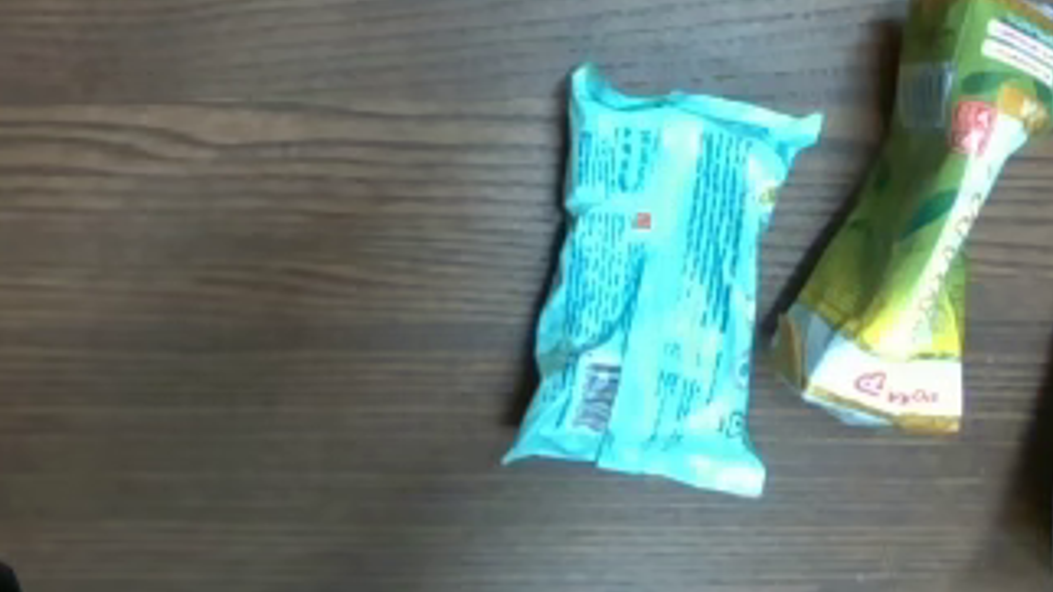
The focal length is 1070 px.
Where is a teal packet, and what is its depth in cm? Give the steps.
Pixel: (678, 161)
Edges: (634, 472), (700, 95)
Size in the image = sqrt((700 - 634)^2 + (472 - 95)^2) = 383 px
True size ≈ 12.1 cm
Depth = focal length * true size / size in the image = 1070 * 12.1 / 383 = 33.8 cm
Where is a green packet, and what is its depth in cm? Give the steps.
Pixel: (999, 60)
Edges: (848, 416), (1025, 0)
Size in the image = sqrt((1025 - 848)^2 + (416 - 0)^2) = 452 px
True size ≈ 12.9 cm
Depth = focal length * true size / size in the image = 1070 * 12.9 / 452 = 30.5 cm
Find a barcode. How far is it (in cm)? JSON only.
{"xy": [600, 387], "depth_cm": 33.1}
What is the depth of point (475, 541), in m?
0.357
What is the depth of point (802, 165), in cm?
35.7
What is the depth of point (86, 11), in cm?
34.0
